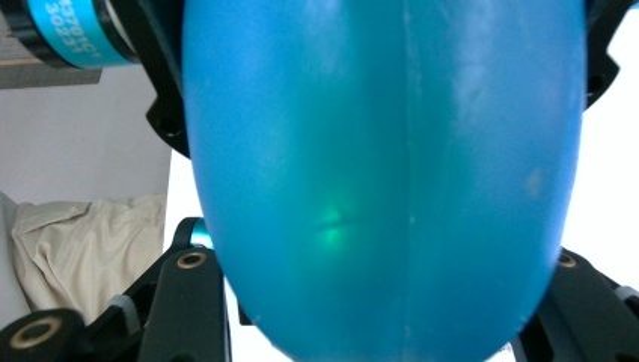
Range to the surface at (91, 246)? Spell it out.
Thirty-seven centimetres
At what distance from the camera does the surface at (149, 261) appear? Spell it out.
Thirty-eight centimetres
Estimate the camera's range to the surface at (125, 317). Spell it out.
Six centimetres
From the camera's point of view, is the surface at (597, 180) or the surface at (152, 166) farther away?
The surface at (152, 166)
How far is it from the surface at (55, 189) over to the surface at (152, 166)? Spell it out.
Thirty centimetres
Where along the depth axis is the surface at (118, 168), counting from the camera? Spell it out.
One hundred one centimetres
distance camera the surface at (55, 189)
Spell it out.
One hundred centimetres
